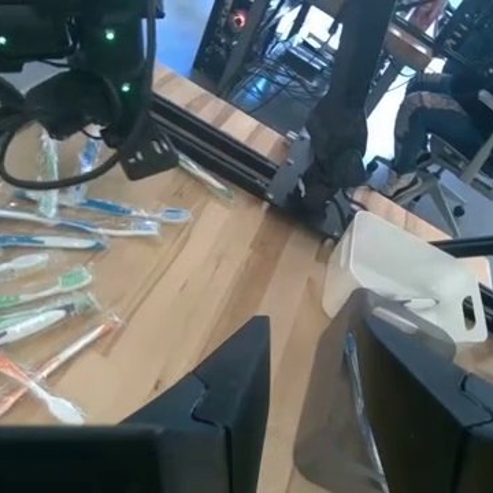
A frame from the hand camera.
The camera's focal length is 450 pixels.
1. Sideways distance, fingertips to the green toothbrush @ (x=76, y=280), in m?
Left 0.211 meters.
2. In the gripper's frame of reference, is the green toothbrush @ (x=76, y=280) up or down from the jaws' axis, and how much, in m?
Down 0.118 meters.
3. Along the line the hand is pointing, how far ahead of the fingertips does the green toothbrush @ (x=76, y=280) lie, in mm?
297 millimeters.
